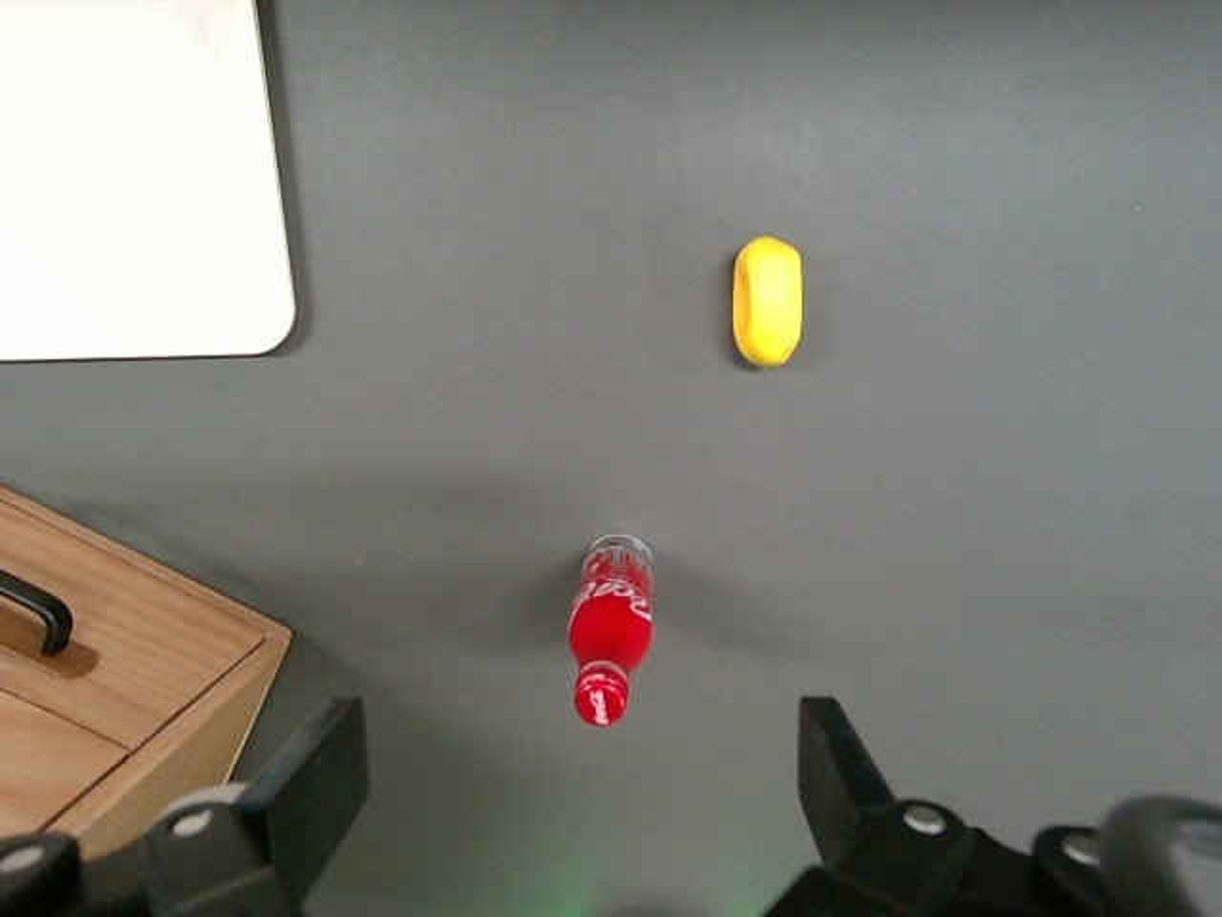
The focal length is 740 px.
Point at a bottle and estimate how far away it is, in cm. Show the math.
Pixel: (613, 606)
Edge pixels: (569, 630), (650, 630)
Size in pixels = 650 - 569 = 81 px
Real size ≈ 5.0 cm
Depth = focal length · real size / size in pixels = 740 · 5.0 / 81 = 45.7 cm
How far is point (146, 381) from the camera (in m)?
0.54
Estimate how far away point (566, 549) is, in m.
0.56
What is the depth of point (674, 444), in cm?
53.7
